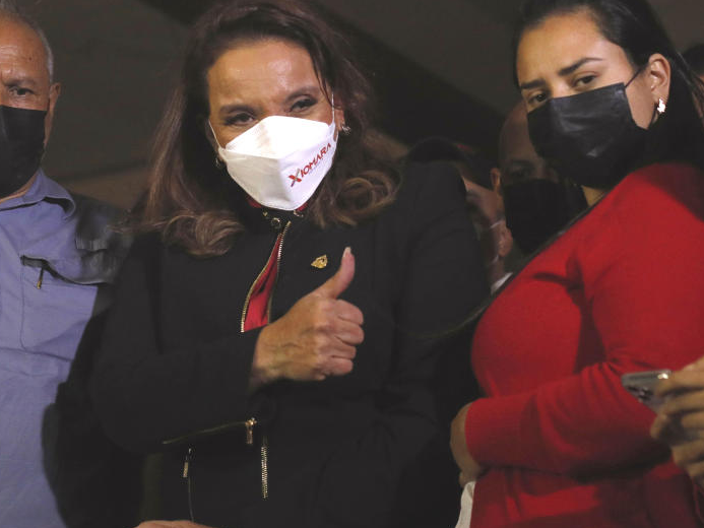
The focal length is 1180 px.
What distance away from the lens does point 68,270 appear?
276 cm

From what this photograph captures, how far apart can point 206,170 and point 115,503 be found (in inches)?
31.7

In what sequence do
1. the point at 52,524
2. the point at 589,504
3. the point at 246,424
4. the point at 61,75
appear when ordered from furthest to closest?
the point at 61,75 > the point at 52,524 > the point at 246,424 > the point at 589,504

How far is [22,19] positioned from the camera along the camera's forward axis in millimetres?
3045

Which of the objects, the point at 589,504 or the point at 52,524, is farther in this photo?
the point at 52,524

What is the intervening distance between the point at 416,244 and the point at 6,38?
130 centimetres

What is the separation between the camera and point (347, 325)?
205cm

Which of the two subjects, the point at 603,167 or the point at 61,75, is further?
the point at 61,75

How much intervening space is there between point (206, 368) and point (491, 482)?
1.86 ft

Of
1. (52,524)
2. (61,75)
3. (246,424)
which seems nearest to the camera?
(246,424)

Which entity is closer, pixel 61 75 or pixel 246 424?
pixel 246 424

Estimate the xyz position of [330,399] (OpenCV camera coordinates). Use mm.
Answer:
(-40, 254, 2214)

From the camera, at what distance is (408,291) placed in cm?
223

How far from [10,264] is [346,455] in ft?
3.45

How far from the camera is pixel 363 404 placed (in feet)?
7.28

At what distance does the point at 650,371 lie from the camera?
160 cm

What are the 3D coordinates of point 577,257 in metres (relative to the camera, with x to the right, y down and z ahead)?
(0.36, -0.01, 1.93)

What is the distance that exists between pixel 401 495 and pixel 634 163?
72 centimetres

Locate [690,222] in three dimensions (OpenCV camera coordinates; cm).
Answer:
(53, -6, 187)

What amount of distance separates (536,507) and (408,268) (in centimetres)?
58

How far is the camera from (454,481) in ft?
7.10

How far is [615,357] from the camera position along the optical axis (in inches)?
69.5

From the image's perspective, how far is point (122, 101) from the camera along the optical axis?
4.42m
